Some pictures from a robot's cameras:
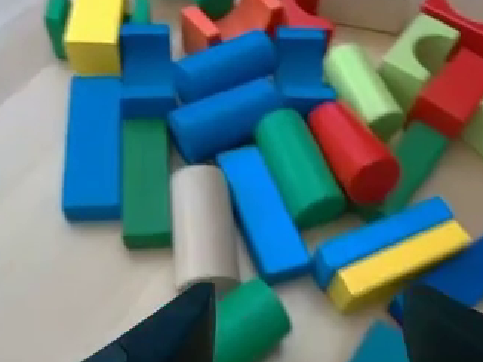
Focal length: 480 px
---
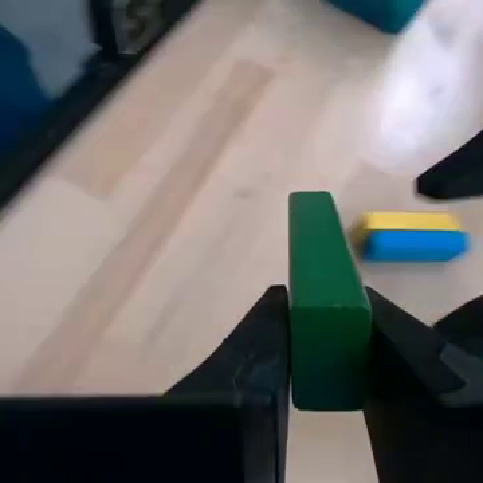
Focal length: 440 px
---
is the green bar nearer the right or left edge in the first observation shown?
left
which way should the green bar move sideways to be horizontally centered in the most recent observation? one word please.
left
